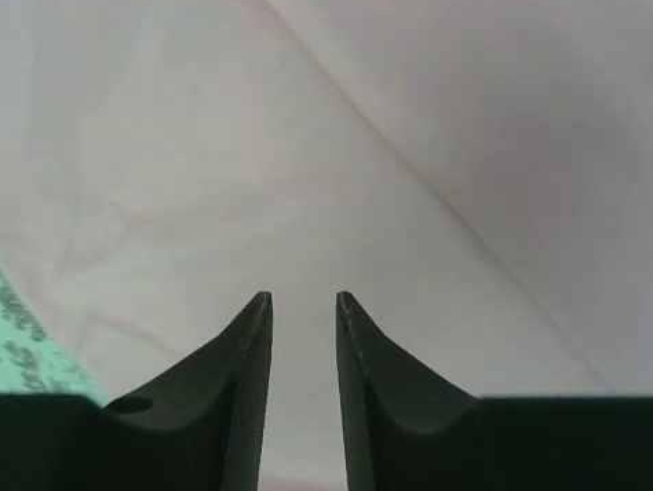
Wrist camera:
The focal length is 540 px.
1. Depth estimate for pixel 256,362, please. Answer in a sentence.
The camera is 4.5 in from pixel 256,362.
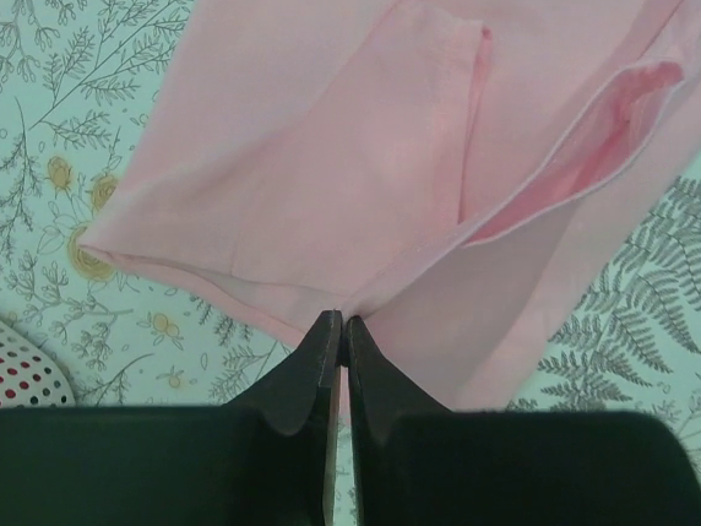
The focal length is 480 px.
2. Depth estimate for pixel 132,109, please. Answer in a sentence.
The camera is 11.5 in from pixel 132,109.
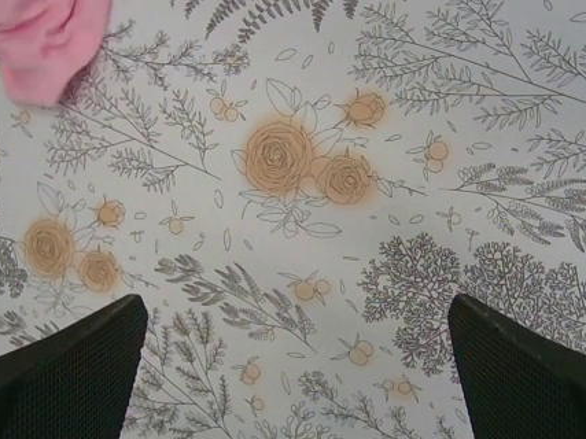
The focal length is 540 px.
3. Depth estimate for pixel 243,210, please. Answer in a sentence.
The camera is 12.5 in from pixel 243,210.
